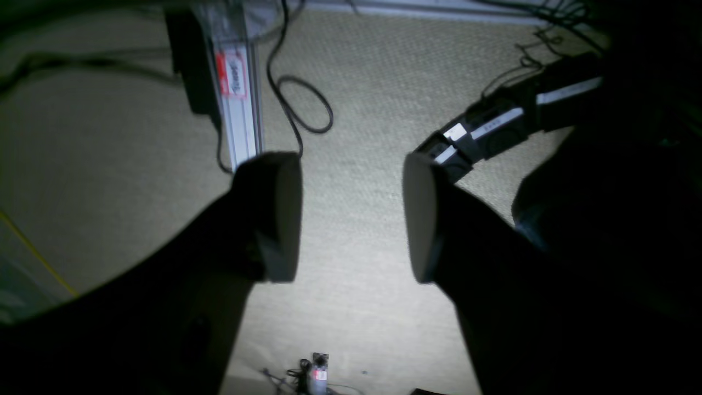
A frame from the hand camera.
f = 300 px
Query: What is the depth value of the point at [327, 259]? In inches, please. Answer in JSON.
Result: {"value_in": 35.1}
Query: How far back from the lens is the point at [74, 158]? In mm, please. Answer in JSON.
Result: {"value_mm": 745}
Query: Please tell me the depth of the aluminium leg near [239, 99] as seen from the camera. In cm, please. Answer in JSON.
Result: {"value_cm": 53.3}
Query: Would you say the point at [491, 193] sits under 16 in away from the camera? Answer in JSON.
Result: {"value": false}
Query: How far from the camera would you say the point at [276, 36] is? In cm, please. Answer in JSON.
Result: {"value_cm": 57.7}
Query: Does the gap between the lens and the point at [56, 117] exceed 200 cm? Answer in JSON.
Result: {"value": false}
